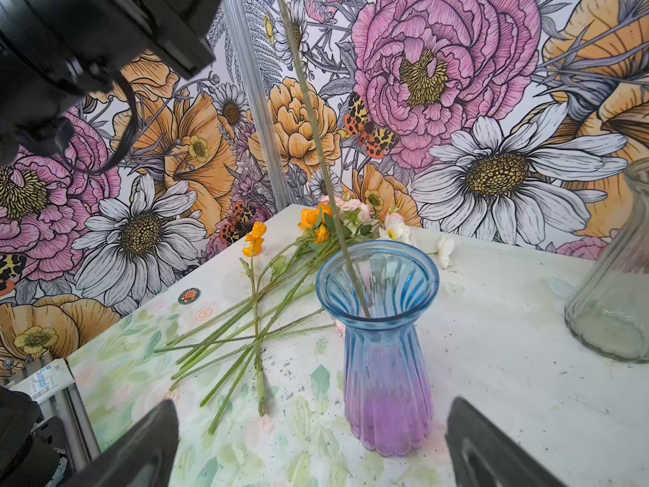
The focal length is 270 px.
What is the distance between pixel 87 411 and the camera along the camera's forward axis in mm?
424

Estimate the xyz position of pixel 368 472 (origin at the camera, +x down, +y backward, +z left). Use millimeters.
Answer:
(246, -303, -51)

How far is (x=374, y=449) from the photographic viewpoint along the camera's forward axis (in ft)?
0.974

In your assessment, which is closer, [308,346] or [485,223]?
[308,346]

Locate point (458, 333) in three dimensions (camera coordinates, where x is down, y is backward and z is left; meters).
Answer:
(0.133, -0.428, -0.208)

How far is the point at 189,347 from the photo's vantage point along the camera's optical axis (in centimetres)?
49.9

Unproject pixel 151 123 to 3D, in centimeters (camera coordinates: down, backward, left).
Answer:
(-26.2, -63.9, 41.1)

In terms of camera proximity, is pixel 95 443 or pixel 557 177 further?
pixel 557 177

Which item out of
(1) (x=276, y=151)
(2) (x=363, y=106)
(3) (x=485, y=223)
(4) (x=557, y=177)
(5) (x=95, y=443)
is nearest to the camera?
(5) (x=95, y=443)

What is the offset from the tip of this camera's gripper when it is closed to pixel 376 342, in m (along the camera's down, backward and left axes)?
(0.023, -0.136, -0.048)

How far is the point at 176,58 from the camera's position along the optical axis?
0.171 metres

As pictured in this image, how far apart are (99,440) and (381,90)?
2.583 ft

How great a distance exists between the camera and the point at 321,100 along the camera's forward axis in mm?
728

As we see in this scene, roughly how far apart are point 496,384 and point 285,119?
785mm

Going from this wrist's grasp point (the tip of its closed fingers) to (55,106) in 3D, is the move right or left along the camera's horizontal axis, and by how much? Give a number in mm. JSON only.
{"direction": "left", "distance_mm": 159}

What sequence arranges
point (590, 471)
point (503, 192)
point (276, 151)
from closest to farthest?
point (590, 471) < point (503, 192) < point (276, 151)

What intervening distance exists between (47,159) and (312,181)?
626 mm

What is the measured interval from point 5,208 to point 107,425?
420 millimetres

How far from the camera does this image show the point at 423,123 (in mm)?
599

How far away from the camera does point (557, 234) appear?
1.778 ft

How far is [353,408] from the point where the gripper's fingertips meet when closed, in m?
0.233

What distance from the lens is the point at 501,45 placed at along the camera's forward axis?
471mm

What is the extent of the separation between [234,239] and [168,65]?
738 mm

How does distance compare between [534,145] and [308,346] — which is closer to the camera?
[308,346]

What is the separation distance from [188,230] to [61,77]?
2.128 ft

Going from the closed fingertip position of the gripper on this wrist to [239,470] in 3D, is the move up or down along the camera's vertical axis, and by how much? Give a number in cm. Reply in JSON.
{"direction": "down", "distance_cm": 21.0}

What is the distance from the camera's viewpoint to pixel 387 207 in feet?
2.477
